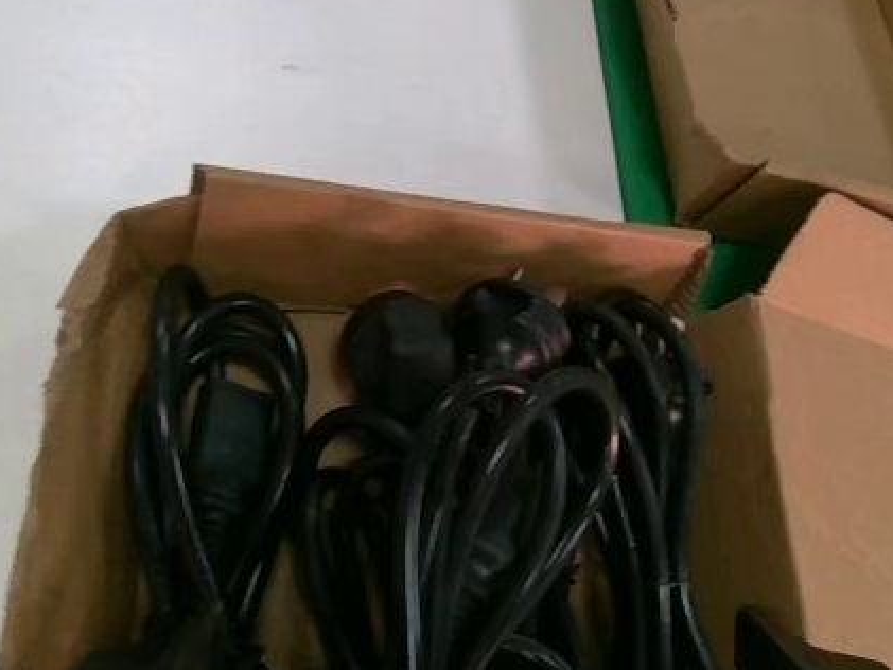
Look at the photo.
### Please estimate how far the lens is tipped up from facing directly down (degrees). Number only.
29

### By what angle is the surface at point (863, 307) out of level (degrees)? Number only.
28

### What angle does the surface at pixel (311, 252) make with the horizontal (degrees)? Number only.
76

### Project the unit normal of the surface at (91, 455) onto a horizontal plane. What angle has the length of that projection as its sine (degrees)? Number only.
61

